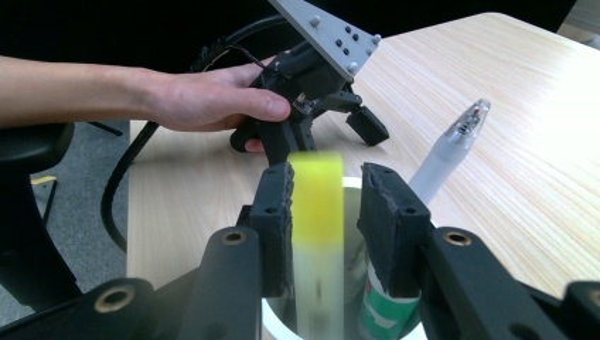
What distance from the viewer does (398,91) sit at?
1.245 ft

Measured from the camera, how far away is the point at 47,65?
25.2 cm

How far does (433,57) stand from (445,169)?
376 millimetres

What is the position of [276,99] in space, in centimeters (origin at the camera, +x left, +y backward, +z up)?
(1.6, -21.2, 4.8)

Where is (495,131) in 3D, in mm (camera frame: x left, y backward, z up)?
(-202, -315, 40)

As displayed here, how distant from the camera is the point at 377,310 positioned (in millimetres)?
139

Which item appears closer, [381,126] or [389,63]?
[381,126]

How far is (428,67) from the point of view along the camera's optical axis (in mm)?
414

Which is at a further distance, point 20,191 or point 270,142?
point 20,191

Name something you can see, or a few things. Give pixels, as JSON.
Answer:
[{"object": "blurred yellow-capped marker", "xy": [319, 234]}, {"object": "white cylindrical cup", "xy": [279, 320]}]

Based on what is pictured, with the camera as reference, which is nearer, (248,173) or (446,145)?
(446,145)

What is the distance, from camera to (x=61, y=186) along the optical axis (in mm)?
1251

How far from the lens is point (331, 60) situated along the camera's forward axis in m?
0.188

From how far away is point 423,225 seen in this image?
7.2cm

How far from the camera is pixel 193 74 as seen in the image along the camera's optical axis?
9.99 inches

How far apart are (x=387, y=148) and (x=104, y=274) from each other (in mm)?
1023

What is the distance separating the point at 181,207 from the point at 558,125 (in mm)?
382

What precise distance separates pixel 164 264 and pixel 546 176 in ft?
1.087
